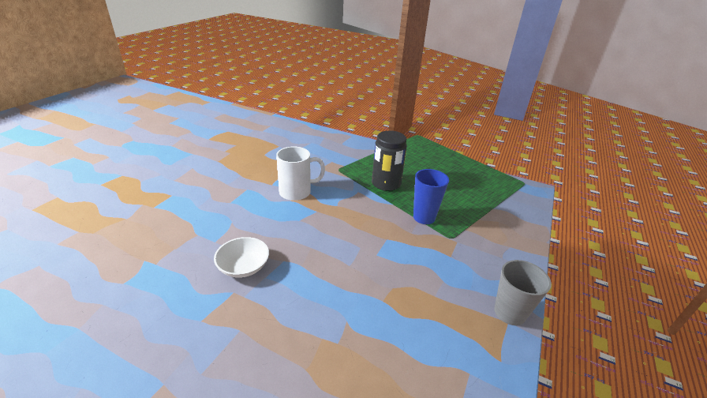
Estimate how far from the lens the cup at (515, 300) is. (in millimetres) No need to be exact. Spell it out. Six hundred twelve millimetres.
How much farther from the viewer is the jar at (389, 160) than the bowl at (241, 257) in millimetres? No need to be exact. Spell it out. One hundred sixty millimetres.
From the camera's point of view, how much farther is pixel (562, 236) than pixel (426, 219) in millimetres? No need to be exact. Spell it out. One thousand one hundred three millimetres.
